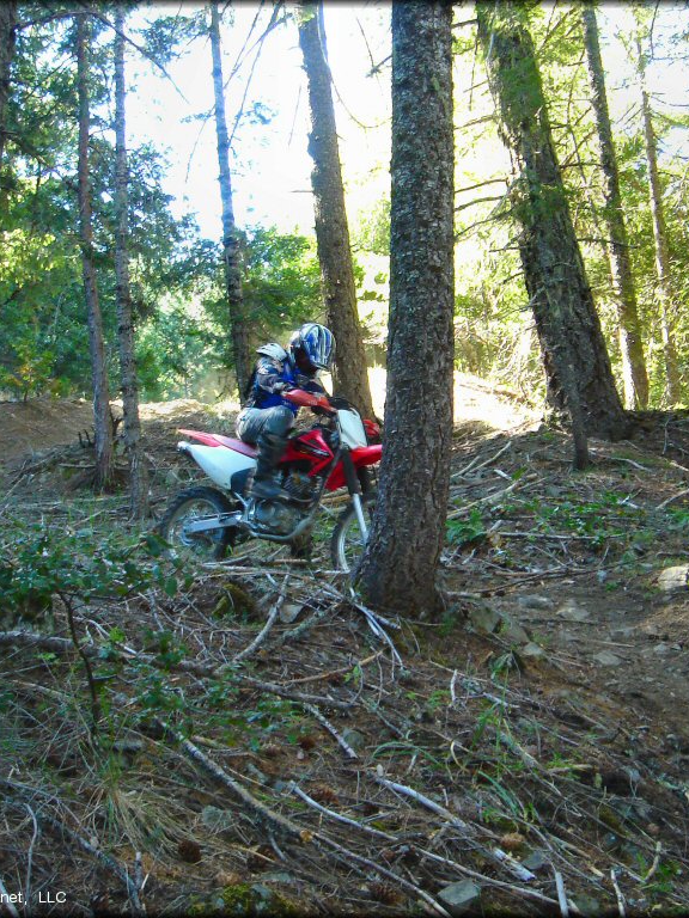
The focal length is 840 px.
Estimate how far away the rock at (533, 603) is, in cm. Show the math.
Endpoints: (516, 600), (553, 604)
Actual size: about 31.3 cm
Size in pixels = sqrt((553 - 516)^2 + (604 - 600)^2) = 37 px
Distance from the camera = focal length * actual size / size in pixels = 840 * 31.3 / 37 = 710.6 cm
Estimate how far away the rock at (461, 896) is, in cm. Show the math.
Endpoints: (437, 894), (480, 894)
Actual size: about 15.9 cm
Size in pixels = 480 - 437 = 43 px
Distance from the camera = focal length * actual size / size in pixels = 840 * 15.9 / 43 = 310.6 cm
